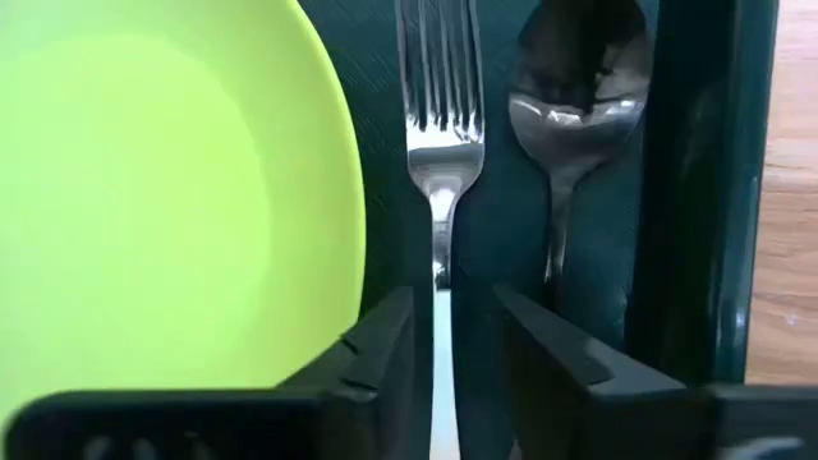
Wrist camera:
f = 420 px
**How far ahead of the fingertips is the fork at (439, 36), measured along the gripper's pointing direction, in inches? Roughly is fine. Leave out the unit.**
2

**Alignment to the fork at (439, 36), two components please: lateral and vertical. Measure in inches. Roughly is fine.**
left: 0 and up: 3

**How far must the end effector move forward until its tips are level with the silver spoon at (571, 136), in inches? Roughly is fine. Leave out the unit.**
1

**In which lateral direction, left or right, does the silver spoon at (571, 136) sit relative to the gripper?**
right

